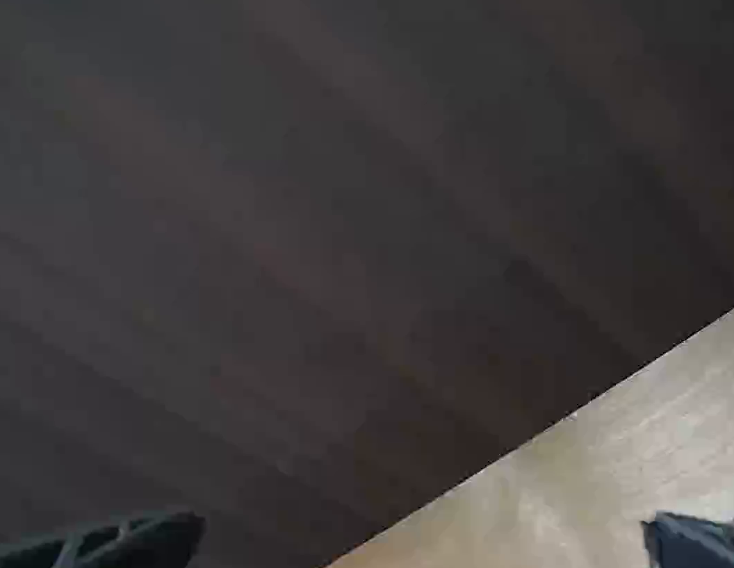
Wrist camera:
Which is closer: pixel (381, 319), pixel (710, 118)?
[a] pixel (381, 319)
[b] pixel (710, 118)
[b] pixel (710, 118)
Which is closest to the camera between pixel (10, 230) and pixel (336, 376)?
[a] pixel (10, 230)
[b] pixel (336, 376)
[a] pixel (10, 230)
what is distance between pixel (172, 463) and pixel (10, 230)
[a] 13 cm
[b] 26 cm
[c] 106 cm
[d] 52 cm
[d] 52 cm
Depth of pixel (172, 463) from the viewer?
[a] 208 cm
[b] 45 cm
[c] 75 cm
[d] 125 cm
[d] 125 cm
